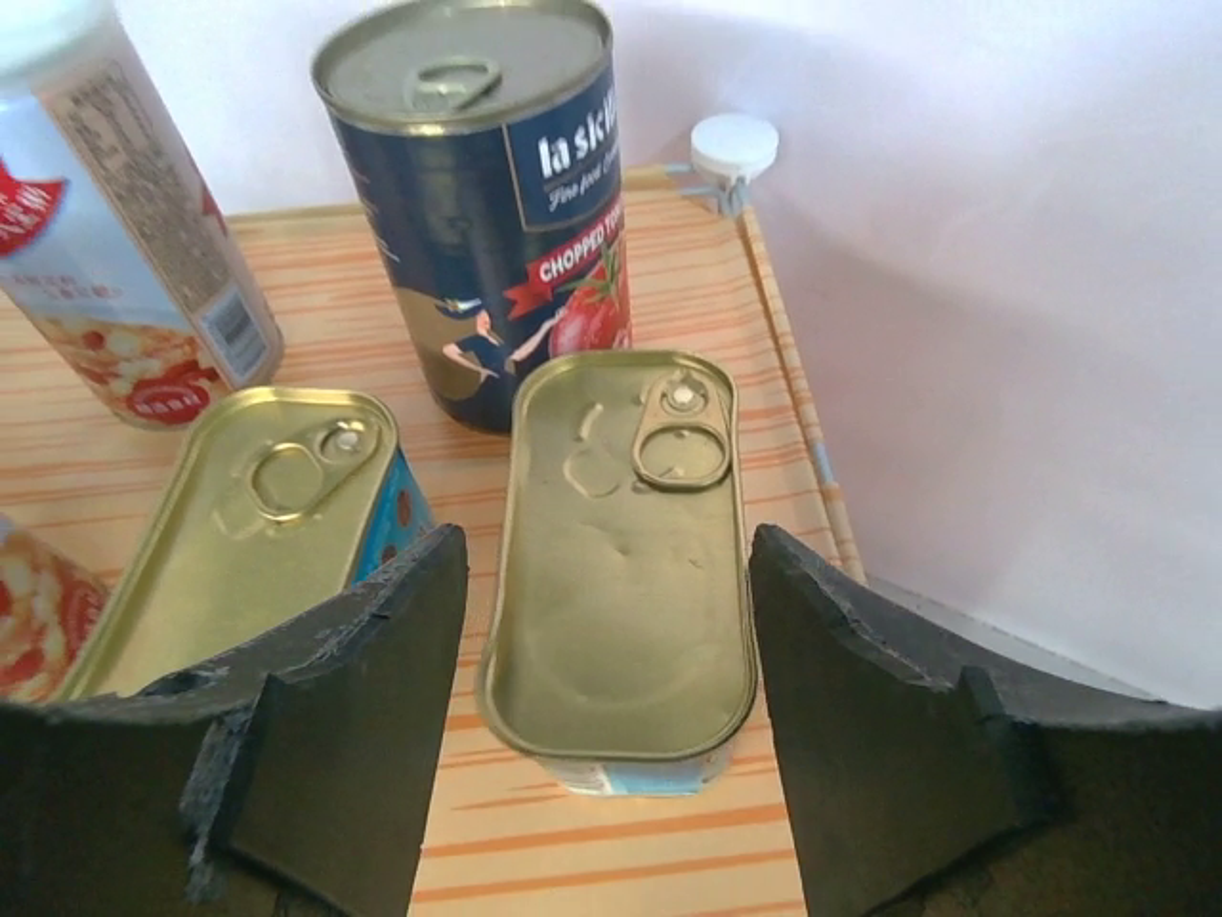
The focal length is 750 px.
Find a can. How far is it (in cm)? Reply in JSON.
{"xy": [472, 106], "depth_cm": 17.1}
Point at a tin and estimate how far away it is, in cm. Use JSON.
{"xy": [291, 497], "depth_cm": 17.8}
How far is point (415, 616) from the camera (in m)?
0.11
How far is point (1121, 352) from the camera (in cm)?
31.1
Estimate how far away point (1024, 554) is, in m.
0.44
